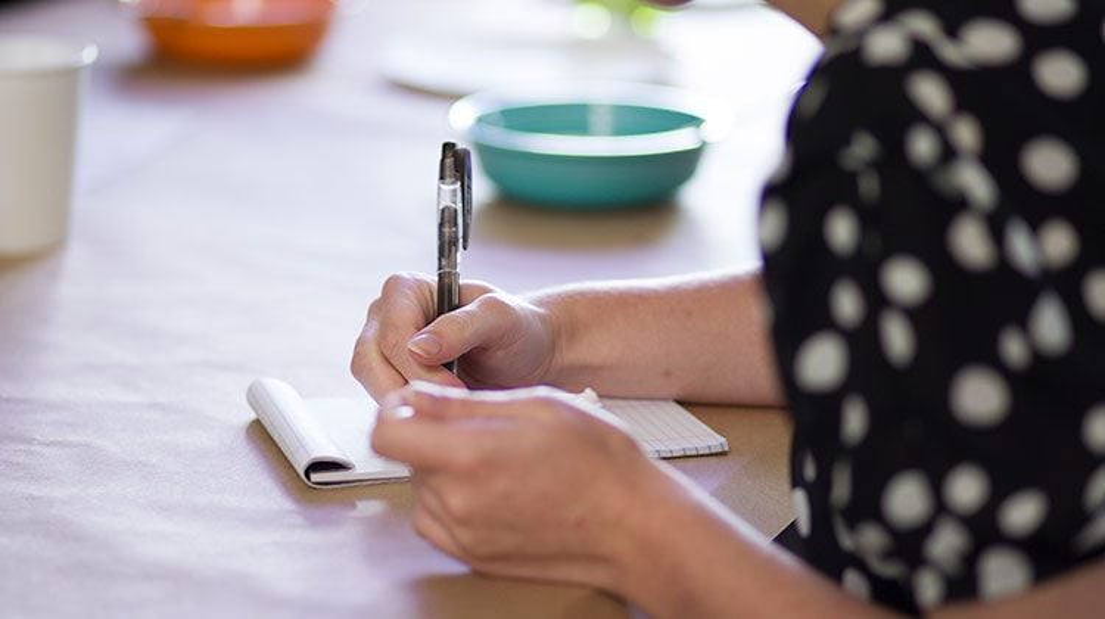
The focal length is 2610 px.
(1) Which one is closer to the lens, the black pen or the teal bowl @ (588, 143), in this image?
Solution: The black pen.
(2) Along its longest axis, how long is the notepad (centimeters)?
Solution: 16.8 centimeters.
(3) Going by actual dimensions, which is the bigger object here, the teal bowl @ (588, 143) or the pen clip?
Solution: The teal bowl.
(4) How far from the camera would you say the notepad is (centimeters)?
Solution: 97.0 centimeters.
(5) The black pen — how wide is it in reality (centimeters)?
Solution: 1.2 centimeters.
